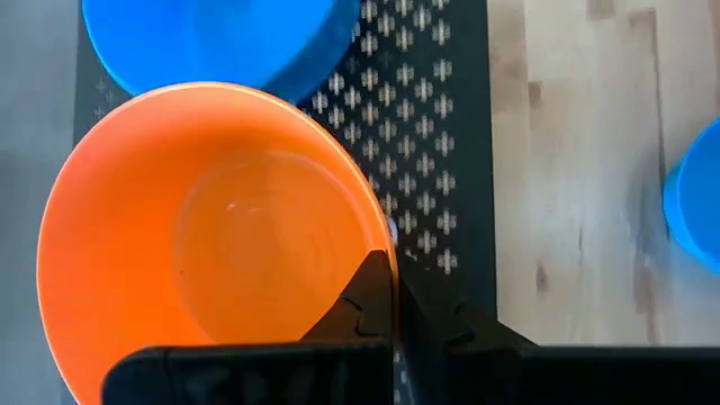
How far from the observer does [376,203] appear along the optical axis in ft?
0.30

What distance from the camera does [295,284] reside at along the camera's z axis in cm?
13.7

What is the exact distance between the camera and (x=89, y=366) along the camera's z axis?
11.5cm

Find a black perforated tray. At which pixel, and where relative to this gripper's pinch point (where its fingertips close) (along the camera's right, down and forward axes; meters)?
[450,147], offset (0.026, -0.043, 0.042)

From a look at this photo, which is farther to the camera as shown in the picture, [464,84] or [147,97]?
[464,84]

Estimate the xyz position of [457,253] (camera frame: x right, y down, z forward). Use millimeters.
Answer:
(38, 19, 149)

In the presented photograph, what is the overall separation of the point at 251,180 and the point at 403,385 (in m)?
0.10

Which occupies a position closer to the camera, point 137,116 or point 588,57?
point 137,116

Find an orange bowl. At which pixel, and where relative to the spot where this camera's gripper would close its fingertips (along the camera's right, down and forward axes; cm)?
(215, 219), offset (-6.8, -1.4, 3.3)

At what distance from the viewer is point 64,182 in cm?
11.1

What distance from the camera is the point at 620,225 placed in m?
0.26

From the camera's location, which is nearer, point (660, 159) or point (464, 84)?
point (464, 84)

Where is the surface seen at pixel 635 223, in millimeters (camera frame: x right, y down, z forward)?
(196, 12, 260)

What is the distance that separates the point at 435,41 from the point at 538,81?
169 mm

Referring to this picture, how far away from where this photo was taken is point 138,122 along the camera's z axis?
0.11 meters

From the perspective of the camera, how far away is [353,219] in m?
0.13

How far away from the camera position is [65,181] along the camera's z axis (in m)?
0.11

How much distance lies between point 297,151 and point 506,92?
22.5 centimetres

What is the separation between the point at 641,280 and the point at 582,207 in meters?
0.06
